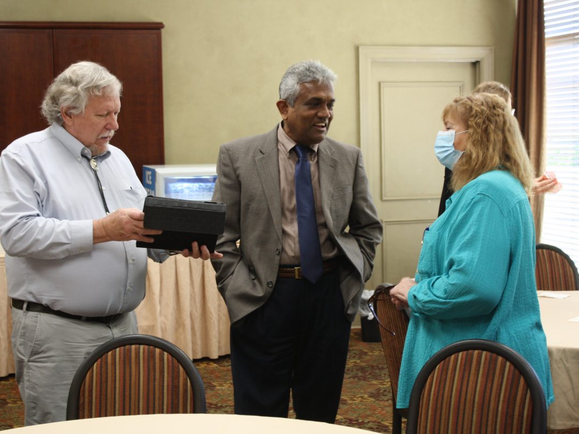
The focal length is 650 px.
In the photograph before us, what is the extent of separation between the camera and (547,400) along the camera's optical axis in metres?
2.13

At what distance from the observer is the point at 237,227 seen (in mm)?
2575

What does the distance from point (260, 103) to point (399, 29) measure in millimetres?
1416

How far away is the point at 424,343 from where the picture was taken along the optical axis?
7.16 ft

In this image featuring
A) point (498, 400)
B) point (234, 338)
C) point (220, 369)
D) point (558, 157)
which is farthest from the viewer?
point (558, 157)

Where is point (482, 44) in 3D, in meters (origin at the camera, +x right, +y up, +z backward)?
(1.77, 1.58, -5.97)

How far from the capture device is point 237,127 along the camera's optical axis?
547 centimetres

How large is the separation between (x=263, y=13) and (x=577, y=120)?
2694mm

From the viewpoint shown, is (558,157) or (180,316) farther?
(558,157)

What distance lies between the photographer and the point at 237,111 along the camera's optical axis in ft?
17.9

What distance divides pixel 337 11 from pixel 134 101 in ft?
6.36

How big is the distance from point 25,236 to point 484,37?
5076 mm

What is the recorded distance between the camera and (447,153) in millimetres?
2837

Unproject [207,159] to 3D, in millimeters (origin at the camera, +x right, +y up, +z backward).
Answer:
(-688, 485, -5442)

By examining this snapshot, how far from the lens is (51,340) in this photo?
2003 millimetres

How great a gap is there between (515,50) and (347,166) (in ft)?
12.5

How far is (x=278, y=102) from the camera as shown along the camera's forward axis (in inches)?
99.8

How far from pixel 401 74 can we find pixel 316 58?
0.81 meters

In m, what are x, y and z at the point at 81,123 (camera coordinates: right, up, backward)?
(-0.68, 0.31, -2.11)

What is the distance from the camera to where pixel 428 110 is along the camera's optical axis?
234 inches

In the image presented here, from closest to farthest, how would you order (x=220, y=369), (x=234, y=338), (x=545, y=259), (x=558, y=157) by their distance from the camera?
(x=234, y=338)
(x=545, y=259)
(x=220, y=369)
(x=558, y=157)

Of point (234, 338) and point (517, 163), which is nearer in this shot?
point (517, 163)
